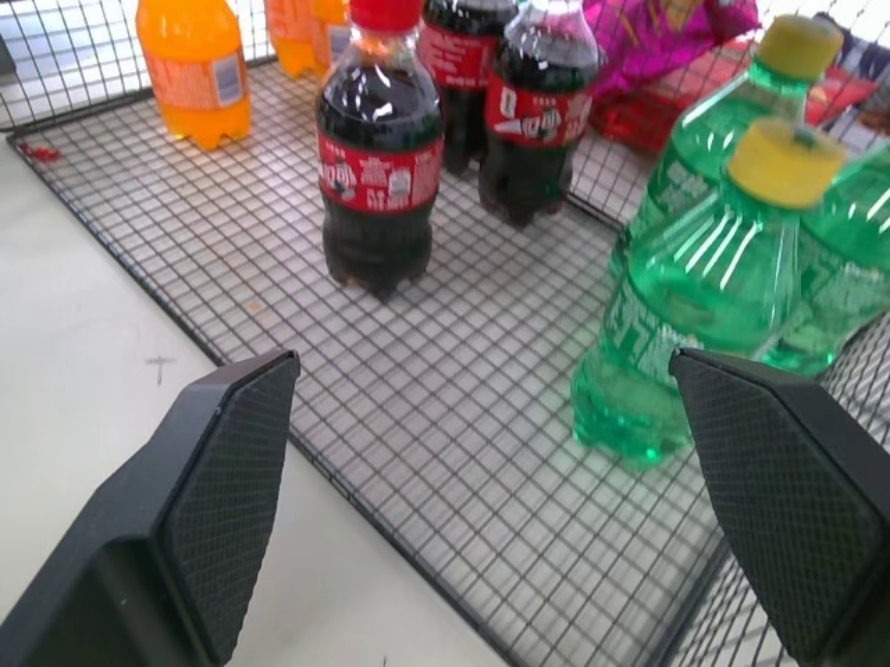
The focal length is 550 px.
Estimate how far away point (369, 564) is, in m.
0.226
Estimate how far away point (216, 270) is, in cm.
31.8
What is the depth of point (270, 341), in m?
0.291
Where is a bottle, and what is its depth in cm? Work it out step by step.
Pixel: (709, 281)
Edges: (630, 256), (783, 325)
Apparent span = √((783 - 630)² + (325 - 256)²) = 168 px
Actual span ≈ 6.0 cm
Distance = focal length · actual span / apparent span = 550 · 6.0 / 168 = 19.6 cm
